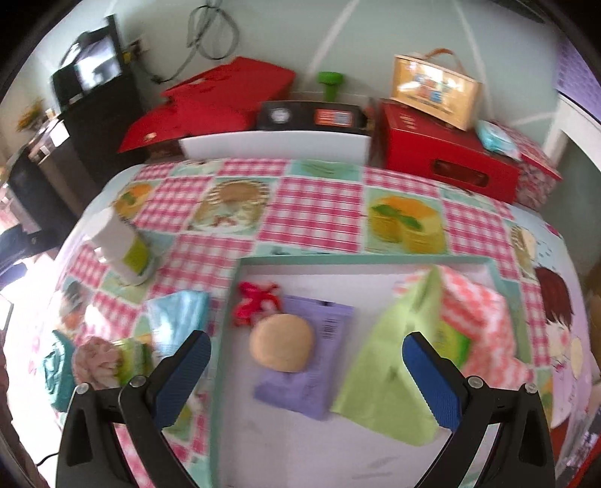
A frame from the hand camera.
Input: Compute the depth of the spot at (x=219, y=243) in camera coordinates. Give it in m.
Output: Around 0.280 metres.
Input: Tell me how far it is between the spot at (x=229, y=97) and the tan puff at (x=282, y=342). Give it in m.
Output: Around 0.467 metres.
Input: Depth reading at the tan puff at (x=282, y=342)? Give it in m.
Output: Around 0.177 metres.
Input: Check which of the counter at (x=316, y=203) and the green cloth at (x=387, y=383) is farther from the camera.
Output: The counter.
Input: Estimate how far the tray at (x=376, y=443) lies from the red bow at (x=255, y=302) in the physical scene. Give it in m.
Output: Around 0.168 metres.
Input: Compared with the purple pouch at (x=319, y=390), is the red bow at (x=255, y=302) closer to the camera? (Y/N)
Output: N.
